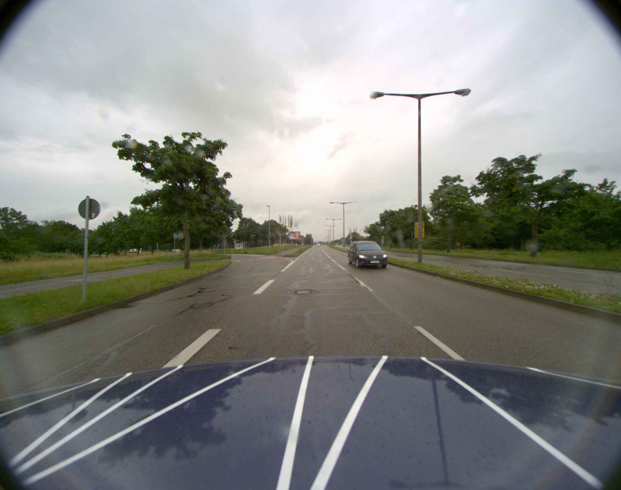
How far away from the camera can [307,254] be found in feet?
113

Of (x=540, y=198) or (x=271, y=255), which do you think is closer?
(x=540, y=198)

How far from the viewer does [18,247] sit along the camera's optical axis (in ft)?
156

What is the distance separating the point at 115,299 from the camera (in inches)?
262

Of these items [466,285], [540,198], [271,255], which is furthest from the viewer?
[271,255]

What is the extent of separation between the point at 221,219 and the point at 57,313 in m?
27.1

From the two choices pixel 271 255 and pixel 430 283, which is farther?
pixel 271 255

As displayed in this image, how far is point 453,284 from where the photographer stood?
822 centimetres

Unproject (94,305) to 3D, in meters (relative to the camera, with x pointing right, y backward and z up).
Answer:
(-5.94, -5.98, -1.60)

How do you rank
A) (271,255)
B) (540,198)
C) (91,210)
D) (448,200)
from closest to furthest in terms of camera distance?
(91,210) < (540,198) < (448,200) < (271,255)

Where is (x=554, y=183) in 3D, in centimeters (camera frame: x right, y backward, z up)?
(1816, -1631, 476)

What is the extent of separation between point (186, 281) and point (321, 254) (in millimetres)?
22720

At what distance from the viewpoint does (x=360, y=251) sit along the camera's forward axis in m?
15.1

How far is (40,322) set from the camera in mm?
4759

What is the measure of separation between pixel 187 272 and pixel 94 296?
21.0 ft

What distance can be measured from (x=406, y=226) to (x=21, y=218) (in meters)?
94.9

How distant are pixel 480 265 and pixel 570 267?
5207mm

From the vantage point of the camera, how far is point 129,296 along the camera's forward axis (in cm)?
730

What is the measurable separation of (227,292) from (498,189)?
24230mm

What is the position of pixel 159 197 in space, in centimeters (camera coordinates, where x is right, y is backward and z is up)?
(-896, -1283, 294)

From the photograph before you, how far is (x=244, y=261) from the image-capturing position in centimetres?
2393

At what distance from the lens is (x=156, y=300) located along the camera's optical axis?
7662 millimetres

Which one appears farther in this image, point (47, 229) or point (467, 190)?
point (47, 229)
